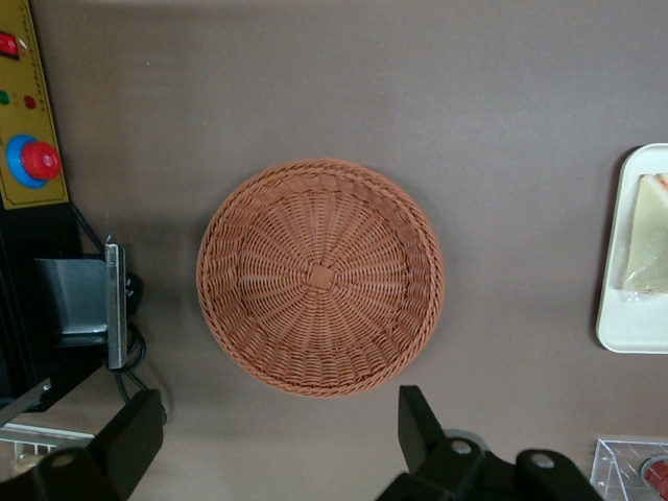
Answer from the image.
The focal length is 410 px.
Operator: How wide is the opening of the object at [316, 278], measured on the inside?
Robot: 27.4 centimetres.
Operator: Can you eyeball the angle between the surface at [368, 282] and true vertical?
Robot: 85°.
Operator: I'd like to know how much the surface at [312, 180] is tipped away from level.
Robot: 59°.
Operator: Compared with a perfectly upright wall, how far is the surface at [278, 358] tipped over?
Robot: 40°.
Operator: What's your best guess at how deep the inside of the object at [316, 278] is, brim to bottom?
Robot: 4.6 centimetres.
